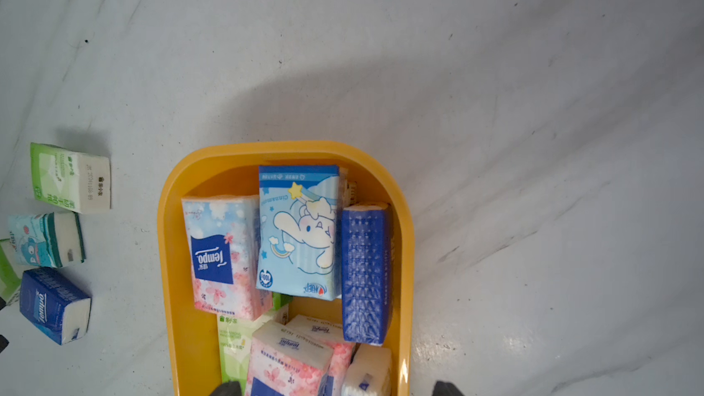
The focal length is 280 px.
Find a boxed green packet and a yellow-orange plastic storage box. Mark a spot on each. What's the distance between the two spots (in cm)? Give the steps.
Boxed green packet: at (69, 176), depth: about 25.5 cm
Yellow-orange plastic storage box: at (220, 170), depth: about 17.8 cm
Offset across the image: about 17.0 cm
Depth offset = 25.5 - 17.8 = 7.7 cm
Straight-line distance = sqrt(offset across the image^2 + depth offset^2) = sqrt(17.0^2 + 7.7^2) = 18.7 cm
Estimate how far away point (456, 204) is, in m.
0.186
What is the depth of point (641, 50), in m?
0.147
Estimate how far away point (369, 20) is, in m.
0.185
